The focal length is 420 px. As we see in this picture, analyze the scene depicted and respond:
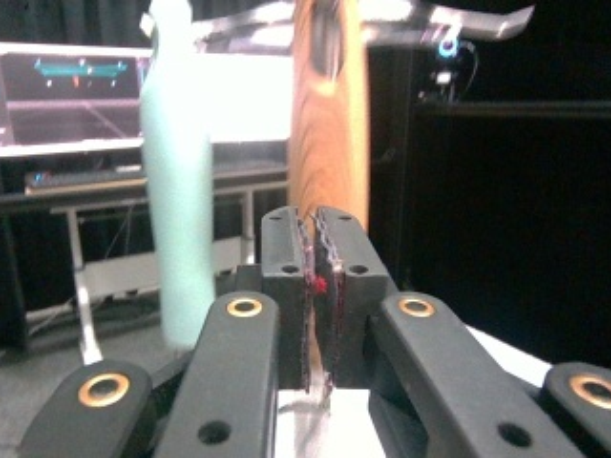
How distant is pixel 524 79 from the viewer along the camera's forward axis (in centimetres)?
128.0

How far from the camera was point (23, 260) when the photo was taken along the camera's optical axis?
5.622 ft

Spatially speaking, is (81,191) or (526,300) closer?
(81,191)

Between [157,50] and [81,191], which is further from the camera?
[81,191]

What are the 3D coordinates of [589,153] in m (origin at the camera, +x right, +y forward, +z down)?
(0.745, 1.161, -0.199)

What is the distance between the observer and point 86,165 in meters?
1.449

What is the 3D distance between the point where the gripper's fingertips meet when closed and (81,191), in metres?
1.025

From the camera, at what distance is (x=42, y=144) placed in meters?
1.314

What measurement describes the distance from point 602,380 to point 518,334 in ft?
4.972

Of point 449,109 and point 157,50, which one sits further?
point 449,109

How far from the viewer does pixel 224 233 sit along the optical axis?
6.274 ft

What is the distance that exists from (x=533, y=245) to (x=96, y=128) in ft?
4.855

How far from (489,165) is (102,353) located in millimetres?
1618

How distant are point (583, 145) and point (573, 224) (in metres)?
0.215

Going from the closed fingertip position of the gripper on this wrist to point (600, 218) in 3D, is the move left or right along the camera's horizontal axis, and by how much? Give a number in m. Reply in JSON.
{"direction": "right", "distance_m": 0.780}

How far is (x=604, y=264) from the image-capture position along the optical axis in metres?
1.186

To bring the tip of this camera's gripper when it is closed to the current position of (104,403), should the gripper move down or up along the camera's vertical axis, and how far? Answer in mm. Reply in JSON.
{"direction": "down", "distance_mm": 21}

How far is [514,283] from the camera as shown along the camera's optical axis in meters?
1.374

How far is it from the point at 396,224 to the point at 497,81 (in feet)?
1.848

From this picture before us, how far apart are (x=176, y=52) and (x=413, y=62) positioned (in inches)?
57.17

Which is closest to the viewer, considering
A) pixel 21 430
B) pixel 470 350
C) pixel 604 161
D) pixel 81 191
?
pixel 470 350

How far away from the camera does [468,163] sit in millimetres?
1413

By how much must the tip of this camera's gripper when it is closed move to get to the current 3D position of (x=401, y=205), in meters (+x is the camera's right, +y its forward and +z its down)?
(0.346, 1.433, -0.089)

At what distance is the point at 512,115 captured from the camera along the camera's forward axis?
3.978ft

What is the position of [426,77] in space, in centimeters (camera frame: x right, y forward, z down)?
(41.2, 146.3, -52.1)

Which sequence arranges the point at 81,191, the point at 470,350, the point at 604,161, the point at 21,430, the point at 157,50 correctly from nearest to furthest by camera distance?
the point at 470,350
the point at 157,50
the point at 81,191
the point at 604,161
the point at 21,430

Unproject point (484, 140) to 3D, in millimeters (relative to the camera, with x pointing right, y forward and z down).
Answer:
(560, 1363, -281)
